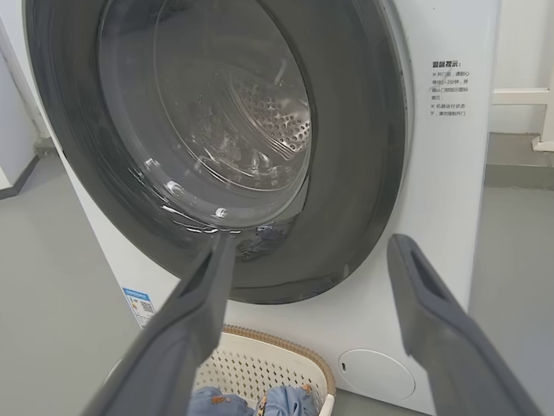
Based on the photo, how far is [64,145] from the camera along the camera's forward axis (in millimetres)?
505

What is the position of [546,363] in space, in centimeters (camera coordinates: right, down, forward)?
(40.0, 23.2, 55.9)

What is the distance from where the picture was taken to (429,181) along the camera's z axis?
0.339 meters

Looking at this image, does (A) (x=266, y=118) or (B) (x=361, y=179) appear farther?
(A) (x=266, y=118)

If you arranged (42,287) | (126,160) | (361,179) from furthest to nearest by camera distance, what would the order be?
(42,287) → (126,160) → (361,179)

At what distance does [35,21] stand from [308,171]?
1.153ft

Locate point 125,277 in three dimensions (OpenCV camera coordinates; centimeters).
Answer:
(-26.0, 11.8, 67.8)

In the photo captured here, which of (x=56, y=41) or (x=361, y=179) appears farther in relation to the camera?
(x=56, y=41)

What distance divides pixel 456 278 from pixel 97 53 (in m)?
0.464

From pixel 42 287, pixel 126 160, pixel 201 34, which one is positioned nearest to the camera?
pixel 201 34

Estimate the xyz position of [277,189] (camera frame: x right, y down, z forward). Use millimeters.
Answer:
(-1, -21, 466)

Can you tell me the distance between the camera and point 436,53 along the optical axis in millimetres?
282

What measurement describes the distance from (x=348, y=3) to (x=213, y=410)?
1.590 ft

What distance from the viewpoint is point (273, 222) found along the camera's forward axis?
1.477 ft

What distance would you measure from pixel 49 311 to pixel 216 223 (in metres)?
0.587

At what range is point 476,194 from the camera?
325 millimetres

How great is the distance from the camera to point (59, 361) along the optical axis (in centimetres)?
73.1

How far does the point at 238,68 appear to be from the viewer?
0.407m

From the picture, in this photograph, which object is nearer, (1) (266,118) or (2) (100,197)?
(1) (266,118)

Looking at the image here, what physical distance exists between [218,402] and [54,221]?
98.3 cm

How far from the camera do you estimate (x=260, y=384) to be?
0.585m

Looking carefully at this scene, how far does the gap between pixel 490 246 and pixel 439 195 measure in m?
0.560

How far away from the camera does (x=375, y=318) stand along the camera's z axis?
0.459 meters
